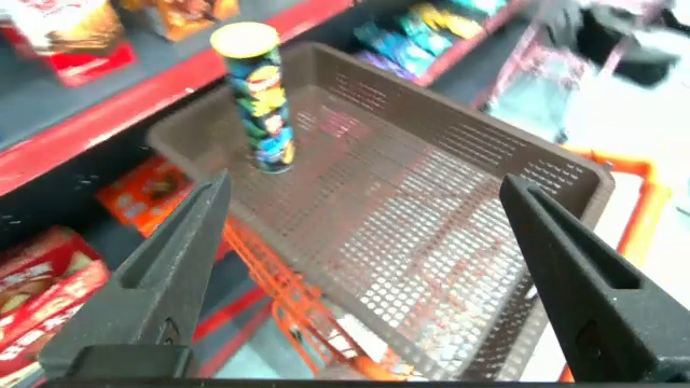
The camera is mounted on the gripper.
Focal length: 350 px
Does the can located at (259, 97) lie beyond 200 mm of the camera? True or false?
true
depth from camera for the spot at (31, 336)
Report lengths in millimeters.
628 mm
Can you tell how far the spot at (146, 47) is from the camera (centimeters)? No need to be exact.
52 cm
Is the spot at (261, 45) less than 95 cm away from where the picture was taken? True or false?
true
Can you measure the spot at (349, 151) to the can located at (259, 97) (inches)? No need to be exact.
7 in
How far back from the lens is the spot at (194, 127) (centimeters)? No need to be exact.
55 cm
